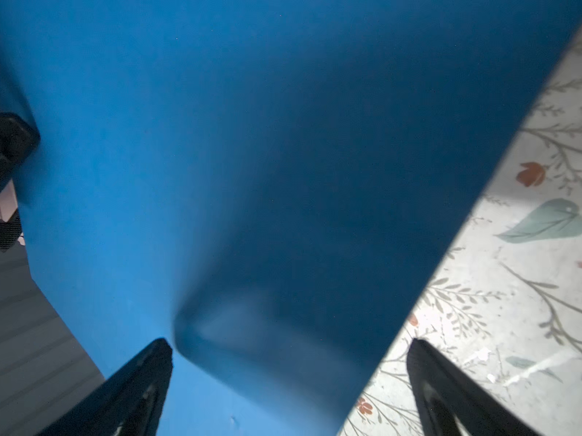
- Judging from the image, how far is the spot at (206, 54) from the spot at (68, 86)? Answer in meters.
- About 0.075m.
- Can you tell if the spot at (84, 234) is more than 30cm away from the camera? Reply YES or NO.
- NO.
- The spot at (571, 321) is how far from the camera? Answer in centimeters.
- About 12.4cm.
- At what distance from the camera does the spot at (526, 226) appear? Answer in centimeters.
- About 12.5cm.
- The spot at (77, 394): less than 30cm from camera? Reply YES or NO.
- NO.
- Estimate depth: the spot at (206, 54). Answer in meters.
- About 0.060m.
